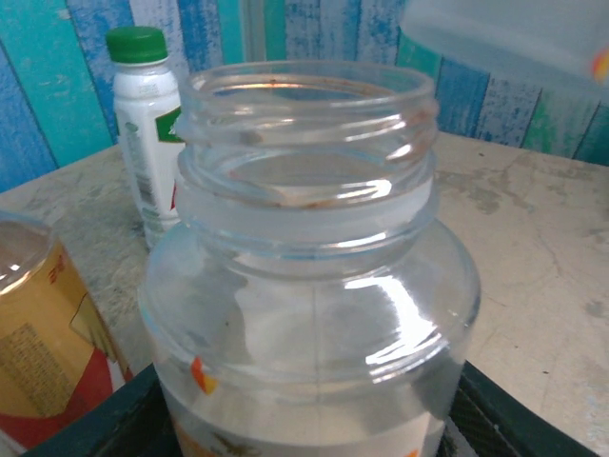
> Is the dark green cap at 131,45 thinner than 7 cm in width? Yes or no?
Yes.
> If the dark green cap at 131,45 had to go to where the bottle at 147,95 is, what would the move be in the camera's left/right, up/down and forward/back directions? (Unit: centimetres) Positive means right and down and forward.
0.4, 2.9, 1.6
